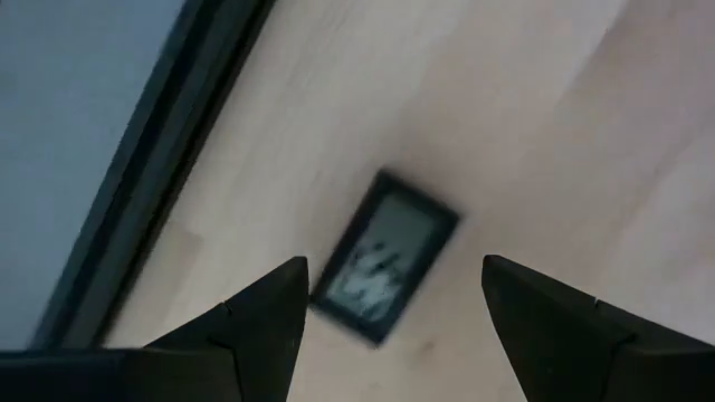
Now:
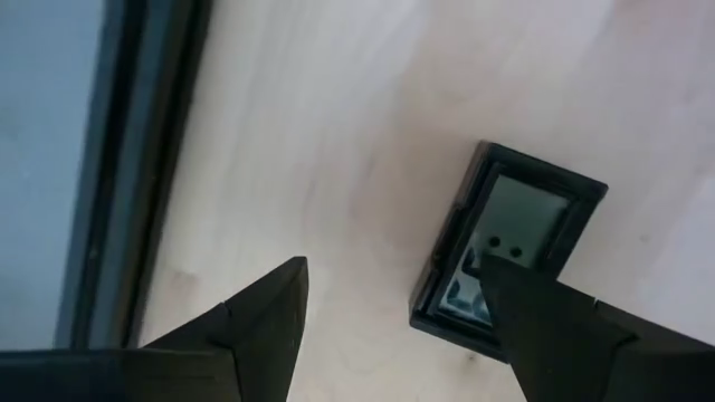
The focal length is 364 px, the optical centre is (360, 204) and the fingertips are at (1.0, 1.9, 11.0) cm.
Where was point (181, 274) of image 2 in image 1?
[189, 234]
